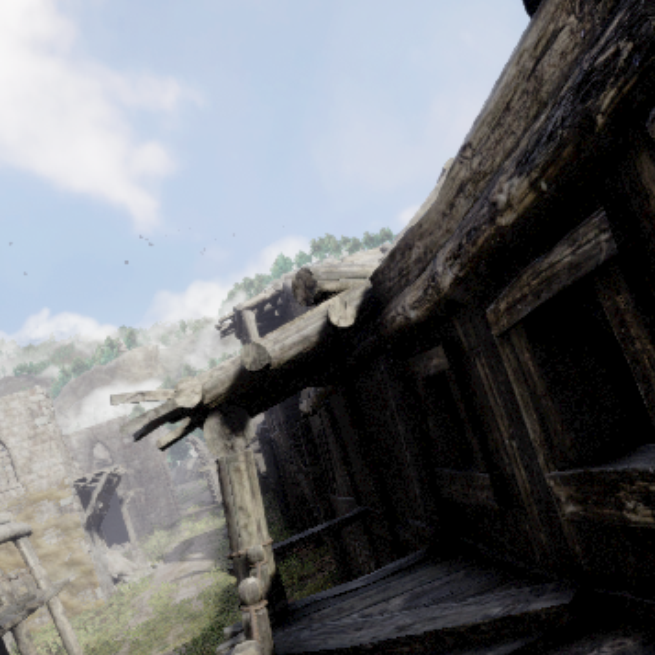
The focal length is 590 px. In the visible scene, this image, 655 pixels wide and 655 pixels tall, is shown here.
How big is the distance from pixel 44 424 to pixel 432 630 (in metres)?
28.8

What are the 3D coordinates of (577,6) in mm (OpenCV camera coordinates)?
(1037, -1325, 2674)

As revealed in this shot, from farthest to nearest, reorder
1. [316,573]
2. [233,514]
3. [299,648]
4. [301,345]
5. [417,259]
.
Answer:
1. [316,573]
2. [301,345]
3. [233,514]
4. [417,259]
5. [299,648]

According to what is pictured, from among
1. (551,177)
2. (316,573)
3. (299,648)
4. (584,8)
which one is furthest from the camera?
(316,573)

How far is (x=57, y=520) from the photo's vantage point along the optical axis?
27113 mm

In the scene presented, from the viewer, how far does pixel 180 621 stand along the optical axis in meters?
17.9

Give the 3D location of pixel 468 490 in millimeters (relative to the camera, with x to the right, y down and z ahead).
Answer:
(1251, 1484, 5191)

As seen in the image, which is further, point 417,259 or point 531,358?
point 417,259

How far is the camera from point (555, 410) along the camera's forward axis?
3.48m

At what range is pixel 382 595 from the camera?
5.37m

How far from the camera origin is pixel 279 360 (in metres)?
6.46

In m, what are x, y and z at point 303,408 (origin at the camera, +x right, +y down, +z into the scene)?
(-0.64, 2.12, 14.76)

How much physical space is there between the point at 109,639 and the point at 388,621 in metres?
18.5

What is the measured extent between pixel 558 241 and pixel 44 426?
98.2 ft

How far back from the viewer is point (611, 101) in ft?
8.07

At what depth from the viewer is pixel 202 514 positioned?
4832cm

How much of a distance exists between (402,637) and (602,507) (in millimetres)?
1707

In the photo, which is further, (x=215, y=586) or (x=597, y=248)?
(x=215, y=586)

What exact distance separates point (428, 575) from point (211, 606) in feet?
49.1

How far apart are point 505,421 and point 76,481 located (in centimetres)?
2979

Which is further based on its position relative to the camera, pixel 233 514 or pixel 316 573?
pixel 316 573

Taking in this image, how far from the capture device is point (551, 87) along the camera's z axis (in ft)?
9.62

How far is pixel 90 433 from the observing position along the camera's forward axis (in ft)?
168
